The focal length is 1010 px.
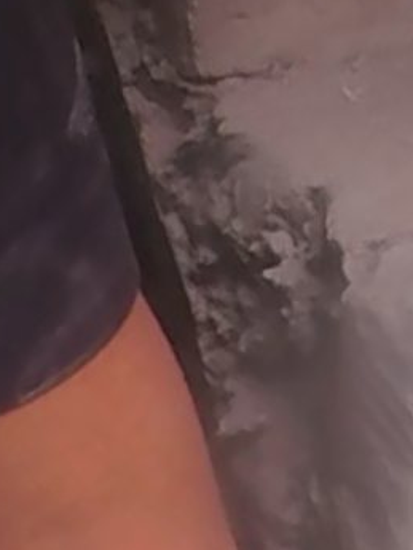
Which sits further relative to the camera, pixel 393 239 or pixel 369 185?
pixel 369 185

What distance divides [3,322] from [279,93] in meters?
0.369

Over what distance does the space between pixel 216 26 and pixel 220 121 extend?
2.71 inches

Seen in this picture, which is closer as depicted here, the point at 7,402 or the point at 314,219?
the point at 7,402

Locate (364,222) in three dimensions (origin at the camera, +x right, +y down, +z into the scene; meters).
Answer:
(0.066, -0.022, 0.418)

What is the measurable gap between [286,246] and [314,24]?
0.155m

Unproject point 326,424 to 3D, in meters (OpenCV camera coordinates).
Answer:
(0.054, 0.067, 0.459)

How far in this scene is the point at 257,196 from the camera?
49.2cm

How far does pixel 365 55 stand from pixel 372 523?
0.281 m

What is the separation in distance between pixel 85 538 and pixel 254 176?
30.3cm

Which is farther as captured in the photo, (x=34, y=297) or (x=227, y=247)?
(x=227, y=247)

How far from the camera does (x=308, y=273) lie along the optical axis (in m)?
0.462

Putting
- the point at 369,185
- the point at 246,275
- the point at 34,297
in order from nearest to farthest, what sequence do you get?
the point at 34,297 → the point at 369,185 → the point at 246,275

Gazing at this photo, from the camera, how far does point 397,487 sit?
0.396m

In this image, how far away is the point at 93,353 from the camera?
0.215 metres

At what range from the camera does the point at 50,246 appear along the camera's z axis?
0.673ft

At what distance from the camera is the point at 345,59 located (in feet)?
1.881

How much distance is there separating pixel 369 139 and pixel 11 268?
318 mm

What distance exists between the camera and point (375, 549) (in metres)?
0.430

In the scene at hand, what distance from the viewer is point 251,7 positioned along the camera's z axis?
0.563m

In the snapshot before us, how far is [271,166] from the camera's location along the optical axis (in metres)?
0.486

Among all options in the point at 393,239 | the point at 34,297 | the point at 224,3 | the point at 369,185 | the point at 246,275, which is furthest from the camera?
the point at 224,3

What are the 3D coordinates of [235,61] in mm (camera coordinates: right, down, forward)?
(17, -123, 579)
